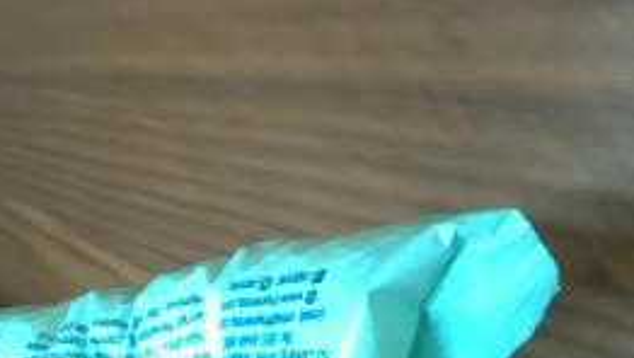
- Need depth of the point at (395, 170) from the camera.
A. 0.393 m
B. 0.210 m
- B. 0.210 m
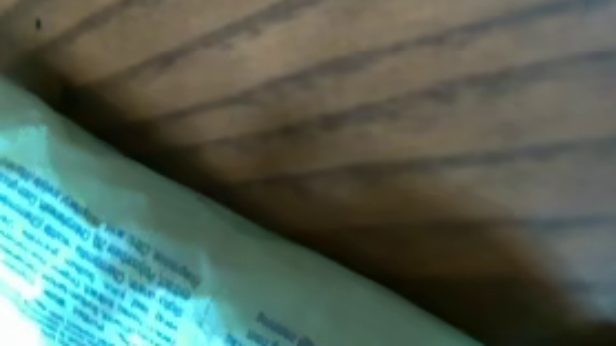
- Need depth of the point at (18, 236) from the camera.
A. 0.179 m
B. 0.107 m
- B. 0.107 m
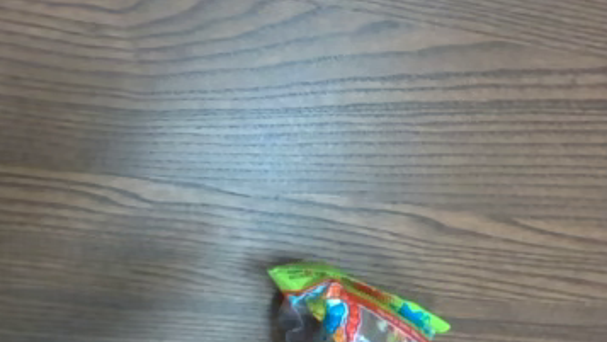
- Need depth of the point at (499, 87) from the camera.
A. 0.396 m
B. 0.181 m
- A. 0.396 m
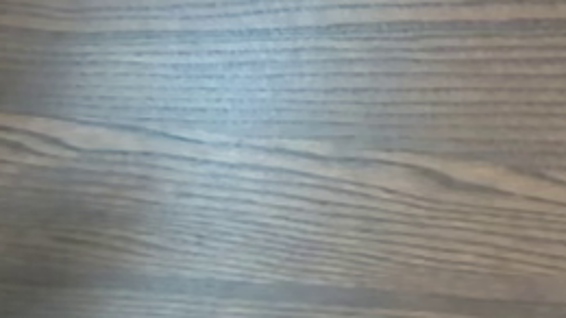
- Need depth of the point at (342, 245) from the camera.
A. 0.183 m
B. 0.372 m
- B. 0.372 m
